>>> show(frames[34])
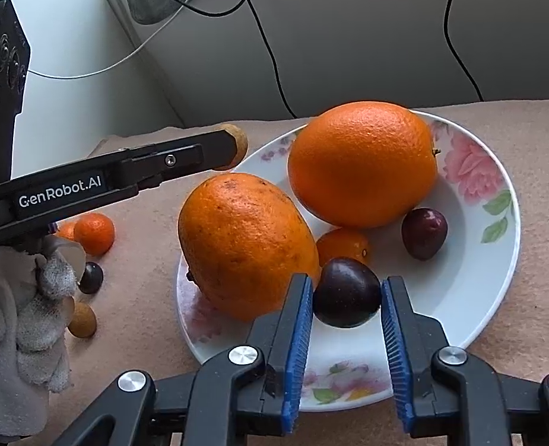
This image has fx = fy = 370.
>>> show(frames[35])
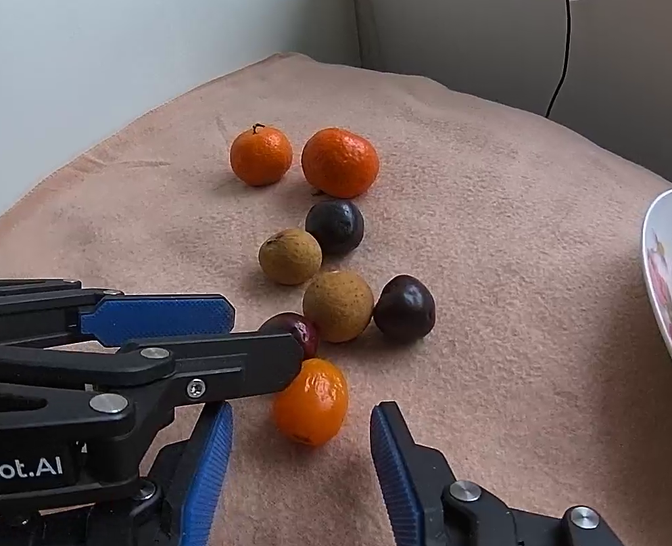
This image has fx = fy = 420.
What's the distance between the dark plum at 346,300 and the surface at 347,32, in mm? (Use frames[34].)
341
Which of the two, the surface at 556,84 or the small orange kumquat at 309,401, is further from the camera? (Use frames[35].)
surface at 556,84
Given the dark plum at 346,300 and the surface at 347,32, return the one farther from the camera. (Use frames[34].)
surface at 347,32
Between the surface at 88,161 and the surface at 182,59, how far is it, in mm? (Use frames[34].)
463
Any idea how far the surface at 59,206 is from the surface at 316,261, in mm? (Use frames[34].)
105
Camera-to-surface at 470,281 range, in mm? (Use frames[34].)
131
